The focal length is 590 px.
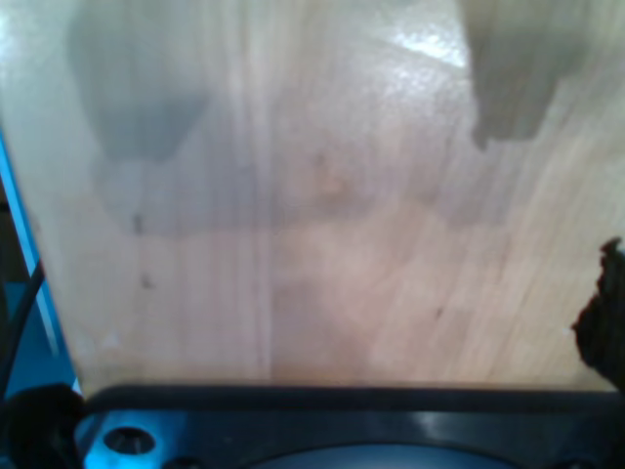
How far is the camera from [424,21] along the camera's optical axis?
8.6 cm

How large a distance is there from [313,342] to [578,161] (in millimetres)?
64

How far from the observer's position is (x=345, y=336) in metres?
0.129

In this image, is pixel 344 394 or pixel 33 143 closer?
pixel 33 143

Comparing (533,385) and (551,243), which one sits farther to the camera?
(533,385)

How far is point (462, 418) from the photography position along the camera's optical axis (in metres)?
0.138

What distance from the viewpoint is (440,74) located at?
9.2cm

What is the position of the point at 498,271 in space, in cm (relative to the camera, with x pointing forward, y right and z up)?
(11.8, 3.7, -0.6)

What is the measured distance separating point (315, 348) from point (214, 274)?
30 mm

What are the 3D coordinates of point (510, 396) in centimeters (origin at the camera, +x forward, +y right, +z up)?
(14.1, 4.7, -3.7)

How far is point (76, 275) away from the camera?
11.5cm

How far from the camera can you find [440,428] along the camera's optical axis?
0.140m

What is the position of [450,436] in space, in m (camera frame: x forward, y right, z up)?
(0.141, 0.033, -0.047)

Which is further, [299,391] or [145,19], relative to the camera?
[299,391]

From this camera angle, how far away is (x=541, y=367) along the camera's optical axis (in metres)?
0.137

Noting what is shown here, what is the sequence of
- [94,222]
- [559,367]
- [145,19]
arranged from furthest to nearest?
[559,367] → [94,222] → [145,19]

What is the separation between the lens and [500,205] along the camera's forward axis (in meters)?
0.108

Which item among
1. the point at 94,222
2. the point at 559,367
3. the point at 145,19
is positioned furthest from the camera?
the point at 559,367

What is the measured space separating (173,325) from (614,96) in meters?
0.092

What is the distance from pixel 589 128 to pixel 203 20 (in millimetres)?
64

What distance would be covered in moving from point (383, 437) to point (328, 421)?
0.013m

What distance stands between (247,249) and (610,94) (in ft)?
0.219

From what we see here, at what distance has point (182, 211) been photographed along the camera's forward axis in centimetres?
10.6
